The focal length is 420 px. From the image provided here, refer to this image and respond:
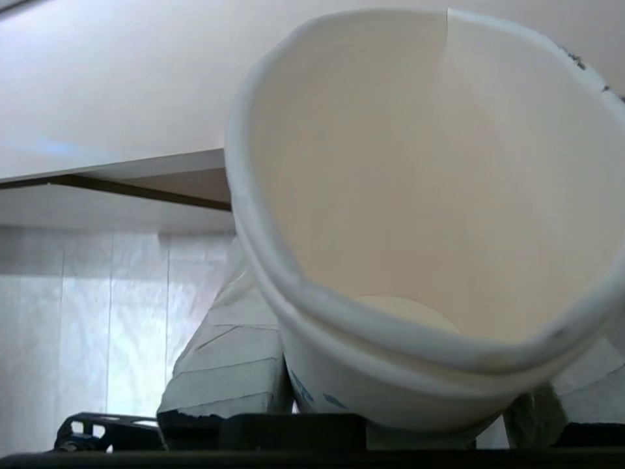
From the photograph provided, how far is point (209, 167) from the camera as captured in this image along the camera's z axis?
441 mm

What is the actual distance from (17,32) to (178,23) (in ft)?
0.987

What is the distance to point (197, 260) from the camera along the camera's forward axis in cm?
149.3

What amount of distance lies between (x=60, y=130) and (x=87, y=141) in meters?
0.057

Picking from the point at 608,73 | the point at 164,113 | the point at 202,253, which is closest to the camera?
the point at 608,73

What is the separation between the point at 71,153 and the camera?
0.511m

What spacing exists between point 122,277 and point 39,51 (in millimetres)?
1234

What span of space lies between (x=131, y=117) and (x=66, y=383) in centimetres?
179.4

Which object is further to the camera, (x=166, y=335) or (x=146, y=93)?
(x=166, y=335)

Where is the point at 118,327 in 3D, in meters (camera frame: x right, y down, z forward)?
(-0.740, 0.358, 1.690)

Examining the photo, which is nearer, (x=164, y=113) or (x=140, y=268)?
(x=164, y=113)

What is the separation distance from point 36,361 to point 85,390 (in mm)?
343

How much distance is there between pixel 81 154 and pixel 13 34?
0.784 feet

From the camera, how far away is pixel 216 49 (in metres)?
0.410

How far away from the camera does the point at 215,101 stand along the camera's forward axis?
0.404 m

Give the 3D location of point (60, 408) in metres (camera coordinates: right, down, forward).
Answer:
(-1.057, 0.736, 1.876)

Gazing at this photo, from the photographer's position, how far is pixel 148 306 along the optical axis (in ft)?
5.289

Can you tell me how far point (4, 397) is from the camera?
2101 millimetres

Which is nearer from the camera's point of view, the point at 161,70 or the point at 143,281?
the point at 161,70

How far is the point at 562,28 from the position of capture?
0.841 feet

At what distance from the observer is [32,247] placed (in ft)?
6.410

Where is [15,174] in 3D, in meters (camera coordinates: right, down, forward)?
(-0.374, -0.075, 0.569)

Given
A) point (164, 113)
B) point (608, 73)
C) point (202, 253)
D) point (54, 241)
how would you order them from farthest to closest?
1. point (54, 241)
2. point (202, 253)
3. point (164, 113)
4. point (608, 73)
